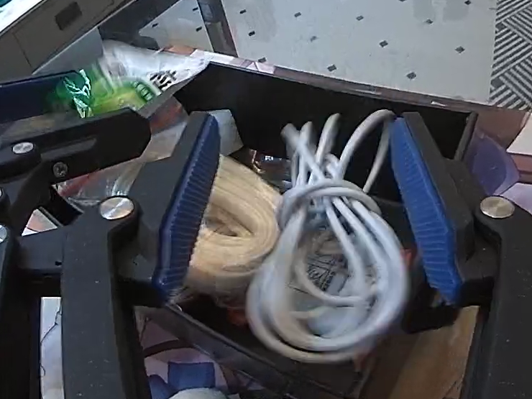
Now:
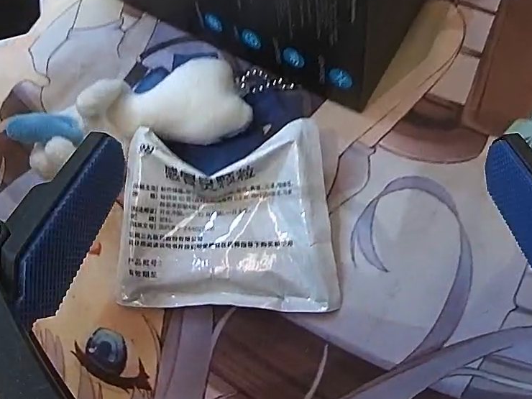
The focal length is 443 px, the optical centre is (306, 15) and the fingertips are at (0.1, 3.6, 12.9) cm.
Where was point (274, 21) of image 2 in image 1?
[263, 383]
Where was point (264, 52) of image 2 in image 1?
[261, 384]
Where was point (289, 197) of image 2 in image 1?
out of view
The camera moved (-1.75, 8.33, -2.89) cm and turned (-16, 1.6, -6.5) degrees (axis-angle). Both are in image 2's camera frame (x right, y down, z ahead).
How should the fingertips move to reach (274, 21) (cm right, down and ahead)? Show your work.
Match in image 1: (263, 383)
Lens distortion: too large to triangulate
Depth by eye ≈ 16.8 cm
Right of the camera = (x - centre x) · depth / focal length = (274 - 306) · 16.8 / 443 = -1.2 cm
Down from the camera = (y - centre y) · depth / focal length = (21 - 15) · 16.8 / 443 = 0.2 cm
From the fingertips = (right, down, depth) - fingertips = (-1.2, 0.2, 16.8) - (0.1, 3.6, 12.9) = (-1.3, -3.4, 3.9) cm
Would closing now pinch that exact spot? no
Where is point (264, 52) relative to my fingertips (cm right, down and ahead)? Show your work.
Match in image 1: (261, 384)
Lens distortion: too large to triangulate
Depth by eye ≈ 18.8 cm
Right of the camera = (x - centre x) · depth / focal length = (264 - 306) · 18.8 / 443 = -1.8 cm
Down from the camera = (y - centre y) · depth / focal length = (52 - 15) · 18.8 / 443 = 1.6 cm
From the fingertips = (right, down, depth) - fingertips = (-1.8, 1.6, 18.8) - (0.1, 3.6, 12.9) = (-1.9, -2.0, 5.9) cm
Would closing now pinch that exact spot? no
